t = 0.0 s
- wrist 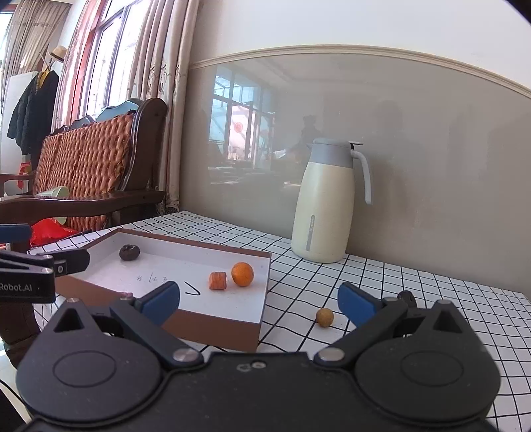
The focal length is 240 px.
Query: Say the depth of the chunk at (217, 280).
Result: 38.2 centimetres
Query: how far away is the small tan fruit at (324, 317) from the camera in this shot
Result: 31.8 centimetres
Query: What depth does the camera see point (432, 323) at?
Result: 6.5 centimetres
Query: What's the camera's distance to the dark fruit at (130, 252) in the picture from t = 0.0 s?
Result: 43.3 centimetres
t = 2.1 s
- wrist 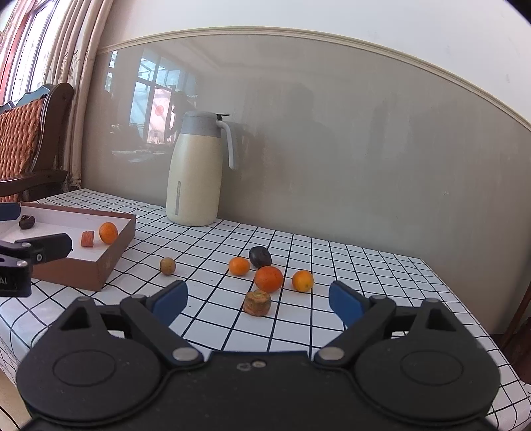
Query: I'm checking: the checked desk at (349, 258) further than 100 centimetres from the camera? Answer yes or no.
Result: no
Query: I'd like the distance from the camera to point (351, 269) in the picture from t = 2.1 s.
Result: 48.7 centimetres
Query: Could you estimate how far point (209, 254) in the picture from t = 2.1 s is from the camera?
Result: 45.8 centimetres
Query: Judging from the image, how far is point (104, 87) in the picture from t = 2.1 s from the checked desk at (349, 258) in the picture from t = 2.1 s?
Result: 97.5 centimetres
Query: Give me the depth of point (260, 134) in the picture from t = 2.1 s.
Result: 62.4 centimetres
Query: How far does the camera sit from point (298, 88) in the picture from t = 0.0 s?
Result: 62.0 centimetres
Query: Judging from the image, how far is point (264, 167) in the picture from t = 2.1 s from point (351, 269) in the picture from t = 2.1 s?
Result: 34.0 centimetres
